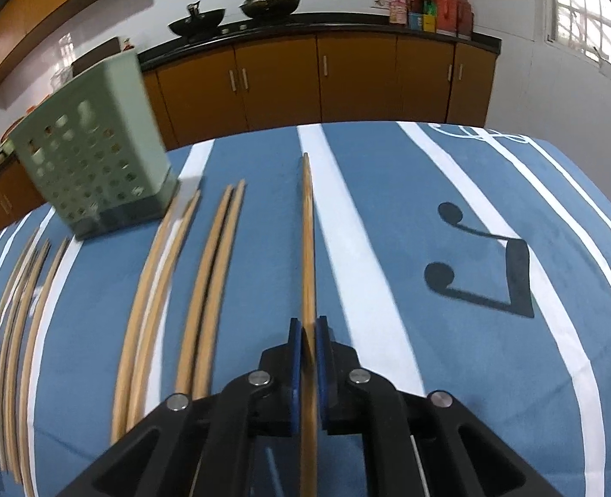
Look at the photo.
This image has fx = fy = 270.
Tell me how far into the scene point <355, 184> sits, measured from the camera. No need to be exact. around 22 centimeters
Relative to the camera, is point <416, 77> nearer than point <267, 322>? no
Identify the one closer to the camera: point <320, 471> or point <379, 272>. point <320, 471>
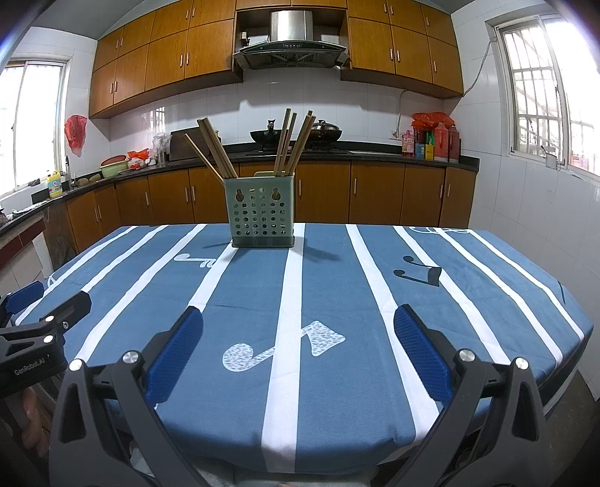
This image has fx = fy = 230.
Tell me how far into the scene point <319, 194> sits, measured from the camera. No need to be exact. around 159 centimeters
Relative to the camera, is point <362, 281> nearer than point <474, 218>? yes
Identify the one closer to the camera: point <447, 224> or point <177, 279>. point <177, 279>
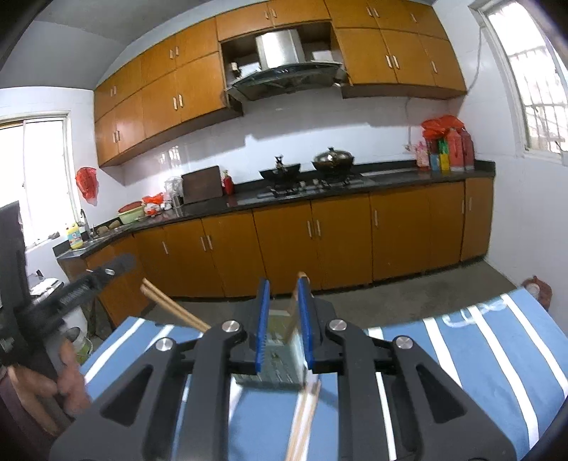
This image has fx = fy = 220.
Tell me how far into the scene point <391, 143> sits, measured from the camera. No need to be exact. around 168 centimeters
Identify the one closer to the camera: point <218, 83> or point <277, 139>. point <218, 83>
